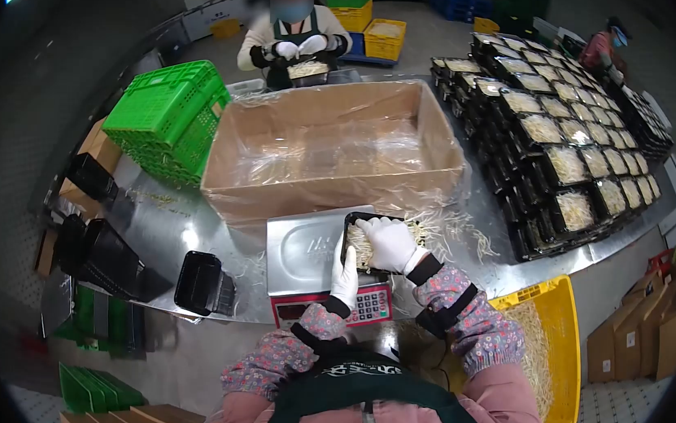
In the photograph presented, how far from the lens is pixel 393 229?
0.454 metres

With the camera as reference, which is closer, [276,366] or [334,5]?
[276,366]

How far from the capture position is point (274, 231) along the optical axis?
0.654 meters

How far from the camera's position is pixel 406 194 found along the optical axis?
71.1cm

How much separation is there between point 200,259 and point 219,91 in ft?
1.905

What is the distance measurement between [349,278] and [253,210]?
0.389m

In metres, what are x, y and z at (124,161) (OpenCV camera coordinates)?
(-1.153, -0.244, 0.959)

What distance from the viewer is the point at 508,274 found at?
629 millimetres

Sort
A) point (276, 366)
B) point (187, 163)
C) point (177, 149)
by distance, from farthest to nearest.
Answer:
point (187, 163), point (177, 149), point (276, 366)

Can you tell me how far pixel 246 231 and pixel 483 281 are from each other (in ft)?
2.484

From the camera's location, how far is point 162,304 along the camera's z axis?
0.665 meters

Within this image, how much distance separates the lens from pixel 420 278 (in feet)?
1.307

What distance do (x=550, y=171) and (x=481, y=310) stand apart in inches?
16.83

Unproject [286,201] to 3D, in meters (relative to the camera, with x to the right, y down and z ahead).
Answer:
(-0.138, -0.026, 0.663)

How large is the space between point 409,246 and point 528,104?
615mm

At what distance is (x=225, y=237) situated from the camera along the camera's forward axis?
2.507 ft

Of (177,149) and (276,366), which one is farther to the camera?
(177,149)

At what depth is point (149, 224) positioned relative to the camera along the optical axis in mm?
806

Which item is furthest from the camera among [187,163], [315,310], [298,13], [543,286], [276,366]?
[298,13]

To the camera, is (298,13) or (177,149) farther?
(298,13)

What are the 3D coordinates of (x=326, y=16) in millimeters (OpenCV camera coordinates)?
(-53, -927, 930)

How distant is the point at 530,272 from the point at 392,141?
26.74 inches

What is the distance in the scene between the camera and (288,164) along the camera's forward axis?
0.866 meters
